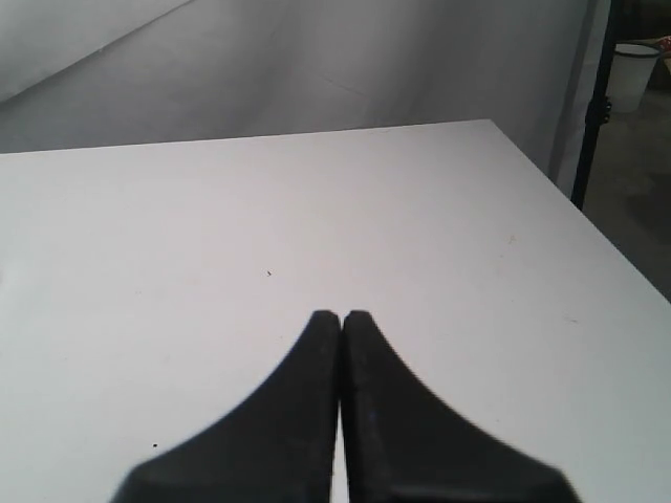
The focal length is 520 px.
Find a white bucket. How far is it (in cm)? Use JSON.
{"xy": [634, 60], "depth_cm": 254.7}
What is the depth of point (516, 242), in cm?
46.1
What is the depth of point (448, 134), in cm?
66.2
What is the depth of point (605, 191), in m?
2.00
